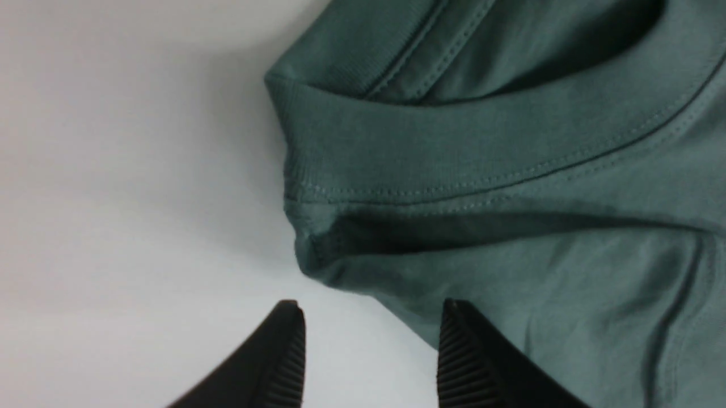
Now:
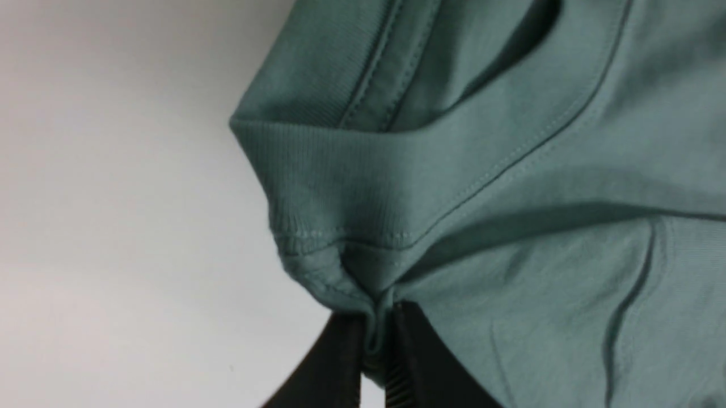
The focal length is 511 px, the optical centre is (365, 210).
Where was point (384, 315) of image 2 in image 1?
on the gripper
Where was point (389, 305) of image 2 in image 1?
on the gripper
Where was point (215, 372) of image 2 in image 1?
out of view
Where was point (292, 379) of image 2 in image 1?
on the gripper
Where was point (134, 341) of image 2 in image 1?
out of view
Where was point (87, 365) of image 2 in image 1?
out of view
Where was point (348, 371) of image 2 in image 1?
on the gripper
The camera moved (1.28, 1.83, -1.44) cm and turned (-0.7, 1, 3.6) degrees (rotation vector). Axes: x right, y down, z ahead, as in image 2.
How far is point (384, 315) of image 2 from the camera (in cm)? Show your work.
Same point in image 1: it moves with the camera, so can't triangulate
Estimated depth ≈ 10.8 cm
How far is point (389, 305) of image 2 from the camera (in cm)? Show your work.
Same point in image 1: it moves with the camera, so can't triangulate
Estimated depth ≈ 11.2 cm
